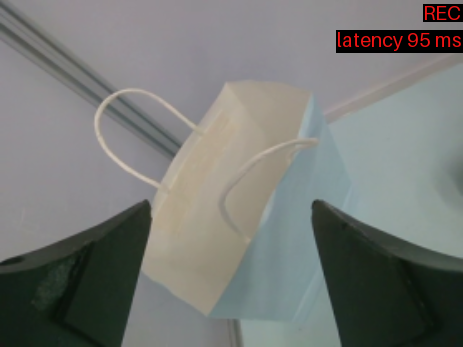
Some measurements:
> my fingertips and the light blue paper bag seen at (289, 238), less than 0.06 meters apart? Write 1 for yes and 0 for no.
0
